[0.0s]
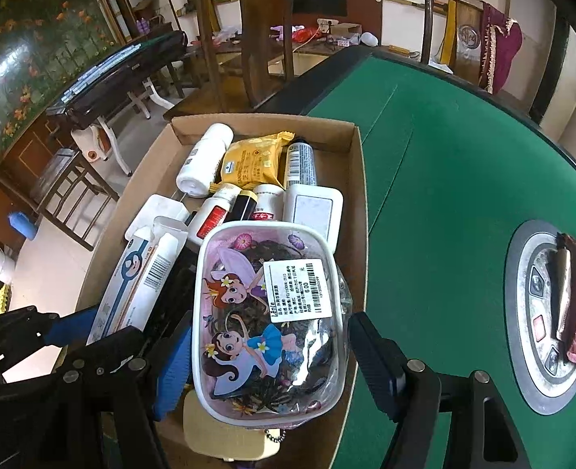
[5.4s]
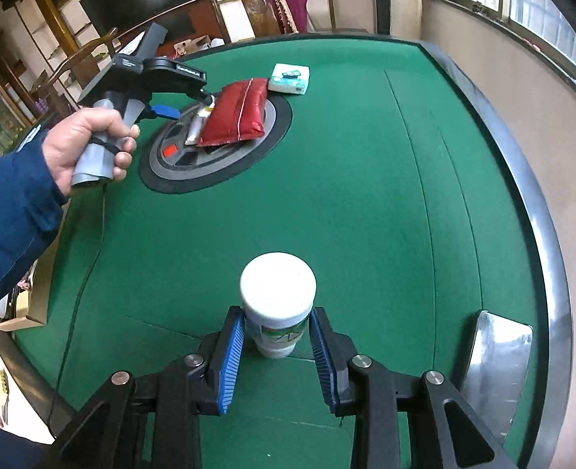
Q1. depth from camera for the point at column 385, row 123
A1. about 27.3 cm

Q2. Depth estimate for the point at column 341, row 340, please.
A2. about 8.6 cm

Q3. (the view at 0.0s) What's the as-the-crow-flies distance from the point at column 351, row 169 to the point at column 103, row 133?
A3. about 217.5 cm

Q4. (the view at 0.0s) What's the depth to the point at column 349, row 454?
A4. about 11.7 cm

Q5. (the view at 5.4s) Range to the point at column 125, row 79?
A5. about 17.5 cm

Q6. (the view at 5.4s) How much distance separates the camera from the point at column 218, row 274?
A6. about 20.6 cm

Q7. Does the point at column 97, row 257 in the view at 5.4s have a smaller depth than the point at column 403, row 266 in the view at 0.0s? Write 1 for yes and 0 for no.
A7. 0

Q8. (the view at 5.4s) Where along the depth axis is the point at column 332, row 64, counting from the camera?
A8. about 37.6 cm

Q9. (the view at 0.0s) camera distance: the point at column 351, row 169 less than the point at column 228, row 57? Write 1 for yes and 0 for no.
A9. 1

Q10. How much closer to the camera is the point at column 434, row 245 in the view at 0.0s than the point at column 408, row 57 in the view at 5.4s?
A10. 19.2 cm

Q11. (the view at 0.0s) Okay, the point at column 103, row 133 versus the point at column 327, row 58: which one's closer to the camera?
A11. the point at column 327, row 58

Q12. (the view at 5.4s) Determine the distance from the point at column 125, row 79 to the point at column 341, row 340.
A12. about 28.6 cm

